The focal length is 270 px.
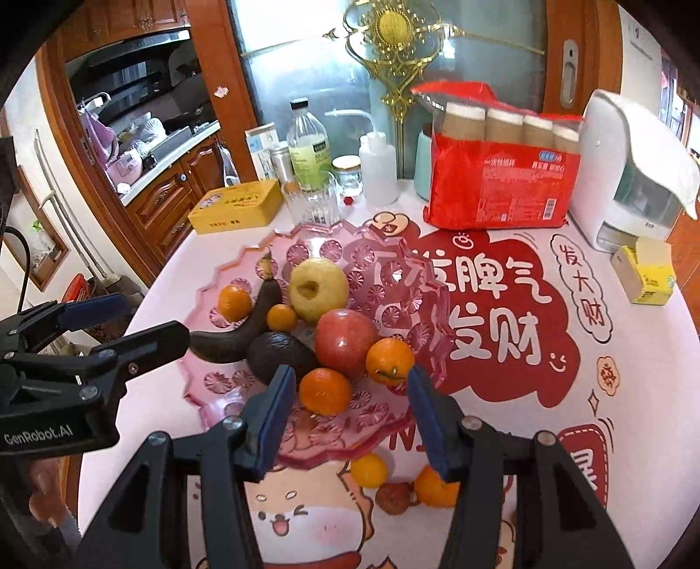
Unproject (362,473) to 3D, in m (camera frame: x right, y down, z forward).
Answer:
(0.010, 0.145, 0.192)

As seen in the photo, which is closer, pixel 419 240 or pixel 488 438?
pixel 488 438

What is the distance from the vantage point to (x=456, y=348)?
0.279 m

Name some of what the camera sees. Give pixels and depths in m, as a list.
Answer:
- mandarin (325, 391): 0.209 m
- small brown fruit (393, 499): 0.175 m
- yellow-orange citrus (369, 471): 0.192 m

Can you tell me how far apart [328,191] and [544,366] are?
0.423 m

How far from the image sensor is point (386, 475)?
194 millimetres

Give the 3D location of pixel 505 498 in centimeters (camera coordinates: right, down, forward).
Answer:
(14.8, 18.8, 17.1)

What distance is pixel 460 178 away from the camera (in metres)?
0.322

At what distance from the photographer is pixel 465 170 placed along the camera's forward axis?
0.311 meters

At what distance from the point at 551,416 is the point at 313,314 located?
28.6 cm

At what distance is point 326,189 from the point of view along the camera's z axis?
438mm

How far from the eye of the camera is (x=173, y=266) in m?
0.436

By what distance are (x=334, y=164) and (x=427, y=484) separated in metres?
0.495

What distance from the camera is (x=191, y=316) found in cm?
26.2

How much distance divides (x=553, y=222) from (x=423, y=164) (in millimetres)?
261

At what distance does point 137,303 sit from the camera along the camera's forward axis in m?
1.105

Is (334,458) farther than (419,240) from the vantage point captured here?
No

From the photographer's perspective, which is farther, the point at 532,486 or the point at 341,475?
the point at 341,475
